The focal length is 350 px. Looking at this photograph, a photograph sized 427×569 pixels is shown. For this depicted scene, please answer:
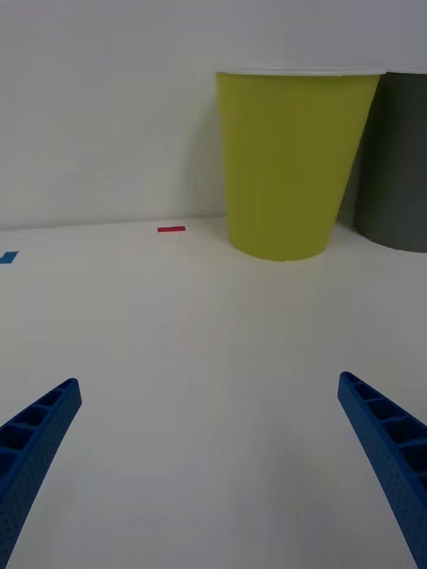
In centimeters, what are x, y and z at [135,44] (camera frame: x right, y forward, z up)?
(-10.2, 46.2, 32.4)

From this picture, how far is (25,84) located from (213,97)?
0.854ft

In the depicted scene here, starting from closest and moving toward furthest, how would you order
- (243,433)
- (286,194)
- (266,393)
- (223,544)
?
(223,544) < (243,433) < (266,393) < (286,194)

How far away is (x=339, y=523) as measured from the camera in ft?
0.702

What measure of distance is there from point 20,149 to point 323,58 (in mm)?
467

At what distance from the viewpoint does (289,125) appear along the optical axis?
0.383 m

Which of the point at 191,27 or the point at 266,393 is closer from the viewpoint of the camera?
the point at 266,393

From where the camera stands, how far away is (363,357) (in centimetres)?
33.1

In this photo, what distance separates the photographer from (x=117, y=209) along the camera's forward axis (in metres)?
0.590

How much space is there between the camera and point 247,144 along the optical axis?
16.39 inches

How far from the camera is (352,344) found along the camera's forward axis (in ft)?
1.139

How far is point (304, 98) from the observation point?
1.187 ft

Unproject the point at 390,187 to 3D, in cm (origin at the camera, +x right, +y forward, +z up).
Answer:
(25.1, 48.7, 13.9)

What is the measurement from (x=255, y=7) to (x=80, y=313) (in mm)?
457

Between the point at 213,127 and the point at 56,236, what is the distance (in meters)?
0.302

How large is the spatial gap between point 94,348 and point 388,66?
578 millimetres

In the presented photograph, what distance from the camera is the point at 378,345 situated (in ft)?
1.133

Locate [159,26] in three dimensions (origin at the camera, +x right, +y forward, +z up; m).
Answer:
(-0.069, 0.455, 0.342)

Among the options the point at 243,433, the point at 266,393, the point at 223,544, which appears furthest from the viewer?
the point at 266,393

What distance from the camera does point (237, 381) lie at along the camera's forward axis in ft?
1.015

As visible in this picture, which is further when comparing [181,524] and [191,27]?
[191,27]

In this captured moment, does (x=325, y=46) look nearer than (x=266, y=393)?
No

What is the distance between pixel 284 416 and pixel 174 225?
1.306 feet
